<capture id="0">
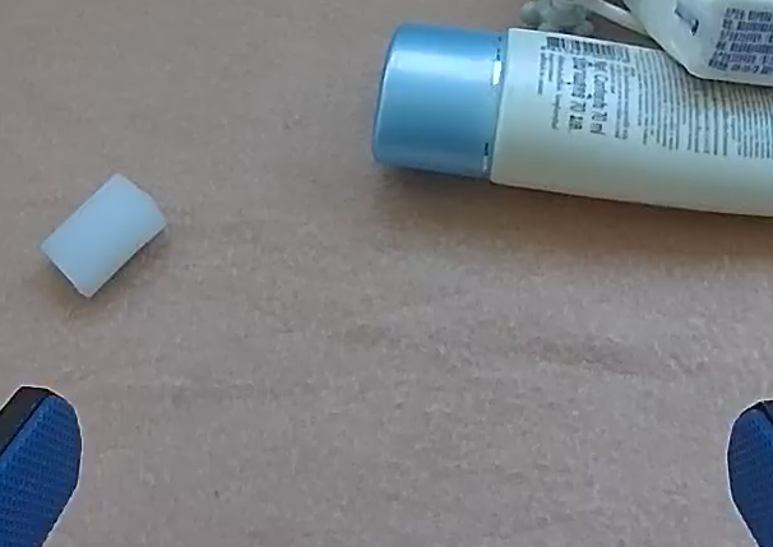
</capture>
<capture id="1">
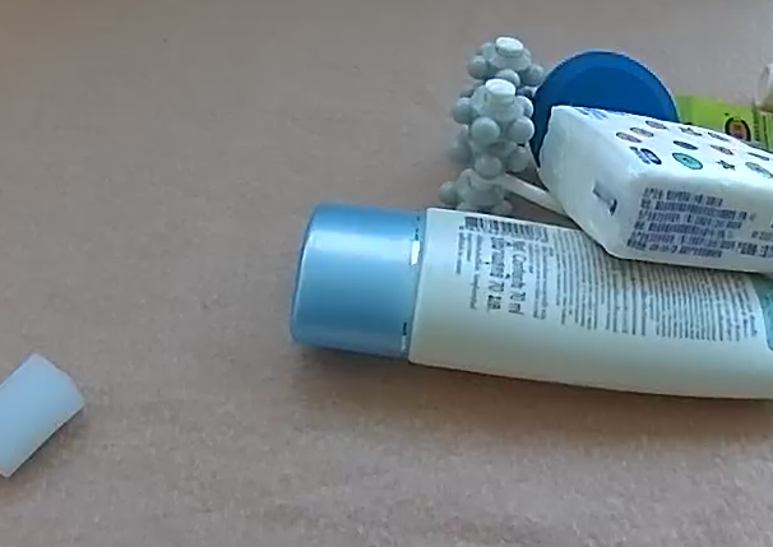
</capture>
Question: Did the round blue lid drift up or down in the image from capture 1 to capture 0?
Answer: up

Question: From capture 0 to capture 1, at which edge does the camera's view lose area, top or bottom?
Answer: bottom

